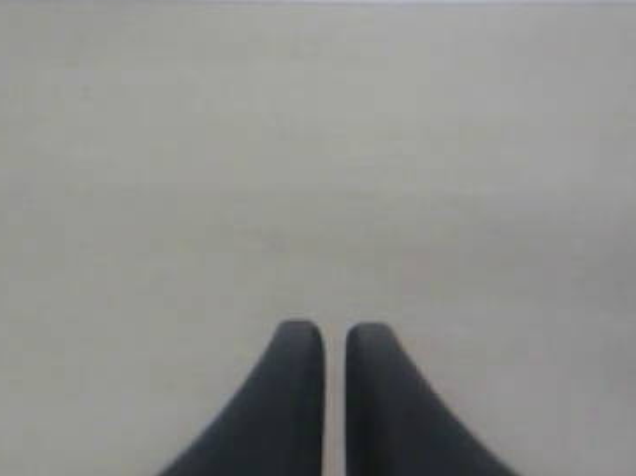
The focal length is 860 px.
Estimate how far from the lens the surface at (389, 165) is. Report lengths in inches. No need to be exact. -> 19 in from the camera.
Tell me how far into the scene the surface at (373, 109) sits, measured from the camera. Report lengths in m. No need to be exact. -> It's roughly 0.54 m from the lens.
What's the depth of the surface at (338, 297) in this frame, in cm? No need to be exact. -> 40 cm from the camera.
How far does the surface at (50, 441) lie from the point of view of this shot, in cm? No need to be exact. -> 34 cm, roughly.
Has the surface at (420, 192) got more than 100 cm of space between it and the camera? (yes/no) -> No.
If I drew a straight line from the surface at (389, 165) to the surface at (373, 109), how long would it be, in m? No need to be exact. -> It's about 0.07 m.
